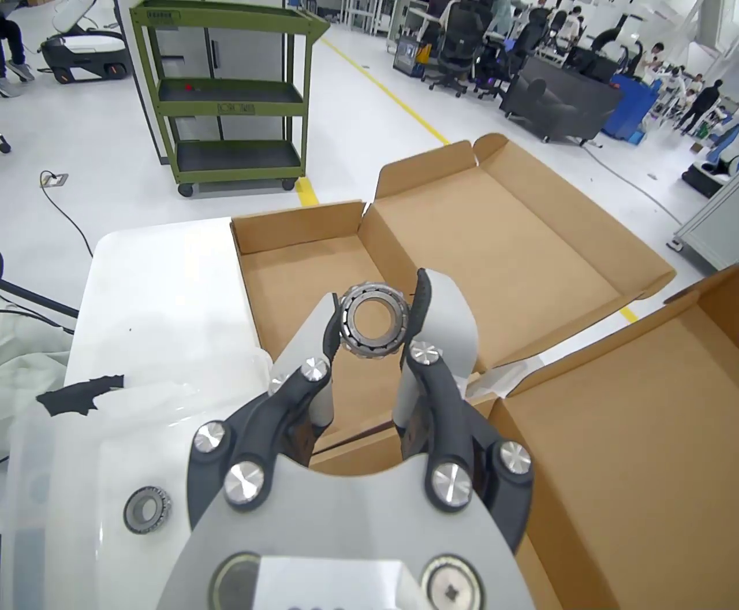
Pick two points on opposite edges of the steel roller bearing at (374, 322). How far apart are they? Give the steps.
Real span: about 3.3 cm
Endpoints: (374, 282), (374, 357)
Span in the image = 357 - 282 = 75 px
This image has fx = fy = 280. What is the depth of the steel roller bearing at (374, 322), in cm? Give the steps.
Distance from the camera = focal length * real span / span in the image = 280 * 3.3 / 75 = 12.3 cm
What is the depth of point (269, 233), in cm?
41.4
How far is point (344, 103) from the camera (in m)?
2.200
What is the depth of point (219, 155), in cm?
136.8
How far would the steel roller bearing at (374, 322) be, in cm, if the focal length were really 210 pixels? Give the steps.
Distance from the camera = focal length * real span / span in the image = 210 * 3.3 / 75 = 9.2 cm
